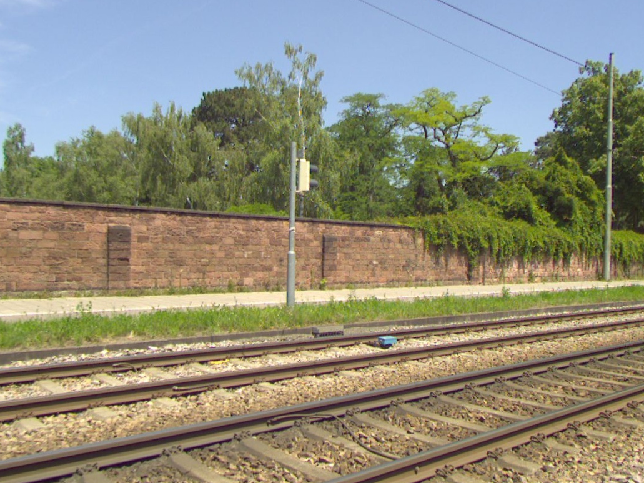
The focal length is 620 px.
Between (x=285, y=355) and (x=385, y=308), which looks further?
(x=385, y=308)

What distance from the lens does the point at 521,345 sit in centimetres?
1071

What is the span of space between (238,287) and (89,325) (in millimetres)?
8257

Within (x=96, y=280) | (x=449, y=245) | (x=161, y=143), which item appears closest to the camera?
(x=96, y=280)

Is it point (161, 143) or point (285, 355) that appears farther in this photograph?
point (161, 143)

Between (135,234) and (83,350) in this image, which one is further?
(135,234)

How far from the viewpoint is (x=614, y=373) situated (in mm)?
8311

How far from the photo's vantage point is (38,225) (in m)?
13.2

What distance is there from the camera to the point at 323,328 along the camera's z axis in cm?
1072

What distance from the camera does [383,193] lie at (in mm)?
61856

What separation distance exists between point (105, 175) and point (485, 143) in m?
35.9

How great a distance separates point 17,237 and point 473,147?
1503 inches

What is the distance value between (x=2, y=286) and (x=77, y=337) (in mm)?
5775

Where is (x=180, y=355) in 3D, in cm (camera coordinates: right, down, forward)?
(-187, 144, 806)

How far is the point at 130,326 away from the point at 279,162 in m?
28.7

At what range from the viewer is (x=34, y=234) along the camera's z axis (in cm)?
1317

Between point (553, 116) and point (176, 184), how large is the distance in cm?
3497

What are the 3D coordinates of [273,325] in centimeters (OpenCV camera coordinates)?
(-81, 136, 1032)

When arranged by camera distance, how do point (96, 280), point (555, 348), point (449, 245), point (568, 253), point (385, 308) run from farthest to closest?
point (568, 253)
point (449, 245)
point (96, 280)
point (385, 308)
point (555, 348)

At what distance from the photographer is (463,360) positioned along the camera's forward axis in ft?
29.4

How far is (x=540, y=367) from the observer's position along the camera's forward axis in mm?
8302

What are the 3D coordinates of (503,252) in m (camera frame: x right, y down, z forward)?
(7.38, 0.42, 25.71)

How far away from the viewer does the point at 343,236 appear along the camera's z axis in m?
19.6
